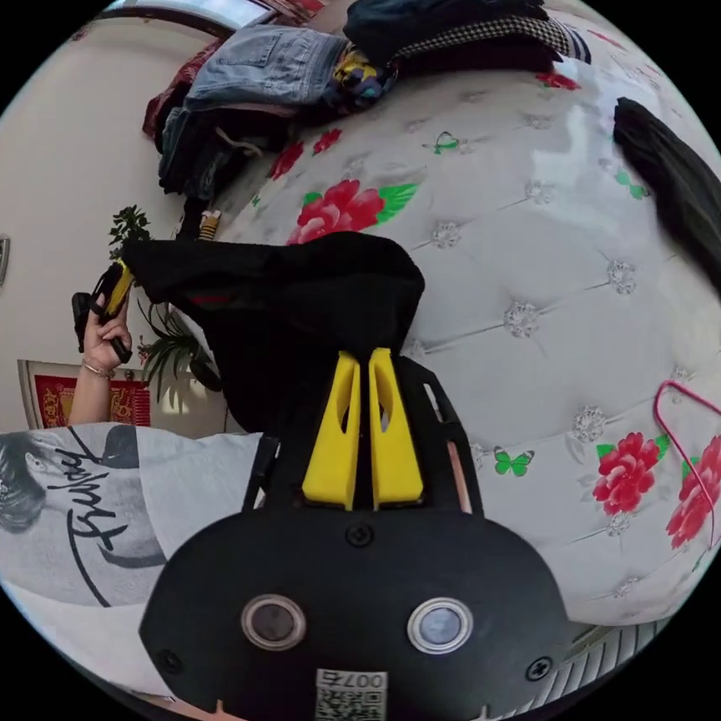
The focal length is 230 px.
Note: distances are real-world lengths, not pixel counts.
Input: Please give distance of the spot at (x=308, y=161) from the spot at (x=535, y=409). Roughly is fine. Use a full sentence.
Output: The distance from the spot at (x=308, y=161) to the spot at (x=535, y=409) is 733 mm.
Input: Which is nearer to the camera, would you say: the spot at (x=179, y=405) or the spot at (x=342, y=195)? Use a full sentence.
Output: Depth-wise, of the spot at (x=179, y=405) and the spot at (x=342, y=195), the nearer is the spot at (x=342, y=195).
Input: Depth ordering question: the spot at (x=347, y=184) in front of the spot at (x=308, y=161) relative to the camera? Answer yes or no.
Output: Yes.
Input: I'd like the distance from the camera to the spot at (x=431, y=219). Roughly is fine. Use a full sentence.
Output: Along the camera's viewing axis, the spot at (x=431, y=219) is 291 mm out.
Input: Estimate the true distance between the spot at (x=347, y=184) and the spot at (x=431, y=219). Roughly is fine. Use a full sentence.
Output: The estimated distance from the spot at (x=431, y=219) to the spot at (x=347, y=184) is 225 mm.
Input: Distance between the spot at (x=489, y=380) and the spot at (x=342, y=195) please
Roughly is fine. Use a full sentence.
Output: The vector from the spot at (x=489, y=380) to the spot at (x=342, y=195) has a length of 423 mm.
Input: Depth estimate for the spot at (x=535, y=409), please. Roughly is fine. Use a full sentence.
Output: Seen from the camera, the spot at (x=535, y=409) lies at a depth of 213 mm.
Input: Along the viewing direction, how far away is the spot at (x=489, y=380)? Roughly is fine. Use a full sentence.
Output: The depth of the spot at (x=489, y=380) is 244 mm.
